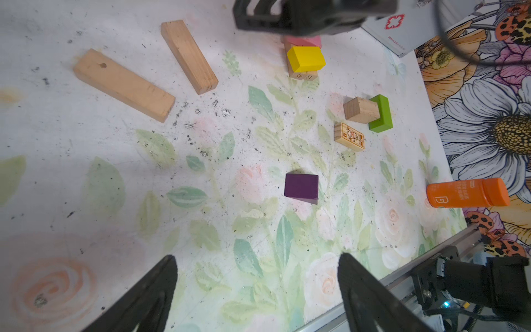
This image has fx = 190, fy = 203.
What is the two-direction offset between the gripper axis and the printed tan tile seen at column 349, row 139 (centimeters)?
right: 15.4 centimeters, down: 2.3 centimeters
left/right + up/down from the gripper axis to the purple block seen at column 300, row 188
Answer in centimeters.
right: 5.6 centimeters, down: 4.9 centimeters
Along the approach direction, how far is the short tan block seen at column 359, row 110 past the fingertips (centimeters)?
25.7 centimeters
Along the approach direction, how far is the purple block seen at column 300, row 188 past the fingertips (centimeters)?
13.6 centimeters
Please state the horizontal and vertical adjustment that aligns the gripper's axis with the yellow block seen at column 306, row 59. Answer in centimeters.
right: 7.4 centimeters, up: 8.8 centimeters
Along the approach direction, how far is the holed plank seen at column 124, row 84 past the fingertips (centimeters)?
11.8 centimeters
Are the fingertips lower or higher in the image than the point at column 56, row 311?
higher
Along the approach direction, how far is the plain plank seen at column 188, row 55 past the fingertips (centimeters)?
17.0 centimeters
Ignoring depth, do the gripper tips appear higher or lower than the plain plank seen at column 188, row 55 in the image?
lower
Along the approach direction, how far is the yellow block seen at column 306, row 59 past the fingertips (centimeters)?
24.8 centimeters
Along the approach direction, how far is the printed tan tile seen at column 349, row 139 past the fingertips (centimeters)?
22.8 centimeters
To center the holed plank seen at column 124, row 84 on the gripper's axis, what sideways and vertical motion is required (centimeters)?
left: 11.9 centimeters, up: 6.9 centimeters
